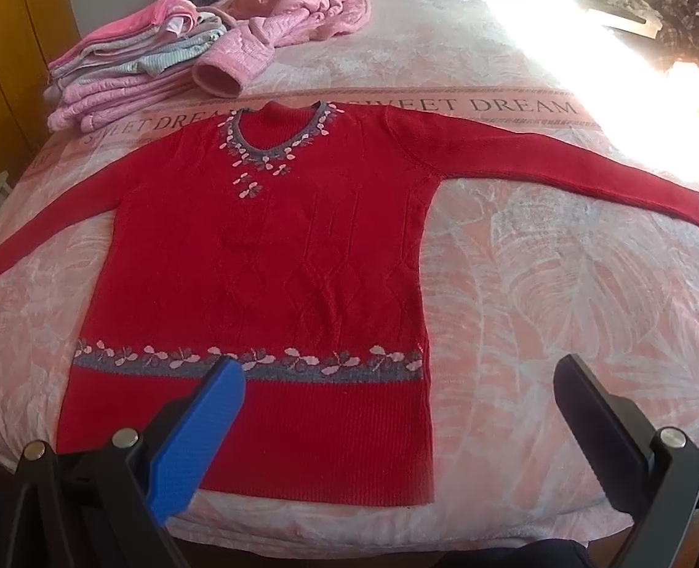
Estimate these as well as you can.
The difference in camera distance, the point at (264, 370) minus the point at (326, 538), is 3 inches.
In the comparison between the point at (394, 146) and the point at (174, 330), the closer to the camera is the point at (174, 330).
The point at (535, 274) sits 14 inches from the camera.
